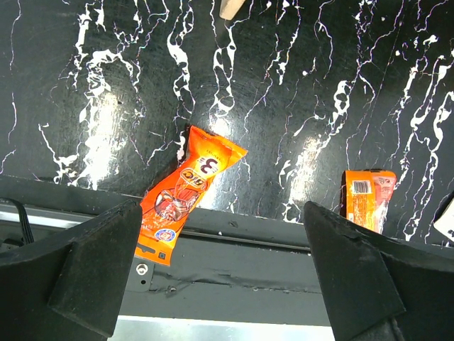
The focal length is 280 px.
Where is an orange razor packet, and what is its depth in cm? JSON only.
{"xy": [167, 204], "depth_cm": 31.5}
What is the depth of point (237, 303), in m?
0.39
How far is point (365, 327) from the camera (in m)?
0.09
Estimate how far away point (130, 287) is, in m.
0.35
